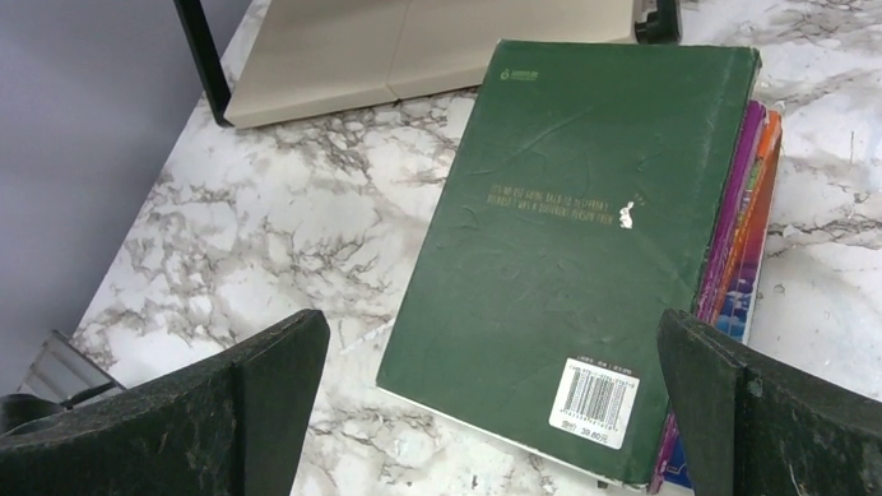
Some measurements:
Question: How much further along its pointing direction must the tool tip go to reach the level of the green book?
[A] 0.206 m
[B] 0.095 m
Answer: B

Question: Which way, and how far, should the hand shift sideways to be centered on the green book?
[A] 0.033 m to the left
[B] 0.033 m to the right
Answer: B

